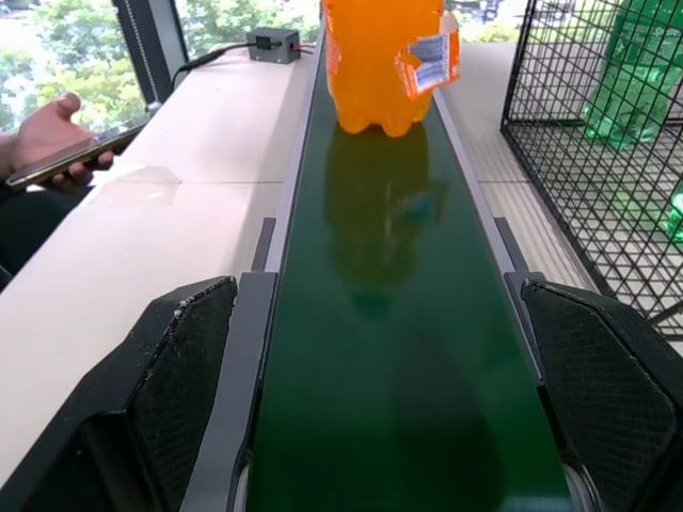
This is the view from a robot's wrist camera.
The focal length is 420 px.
(1) camera to the spot at pixel 21,322 distance pls
Use m.
Solution: 0.23
(2) What is the depth value of the spot at pixel 558,317? Use m.
Solution: 0.09
(3) Given the conveyor located at 395,352 and the spot at pixel 556,262, return the one farther from the camera.
Solution: spot at pixel 556,262
(4) Would you say the spot at pixel 232,442 or the spot at pixel 383,348 is farther from the camera?
Solution: spot at pixel 383,348
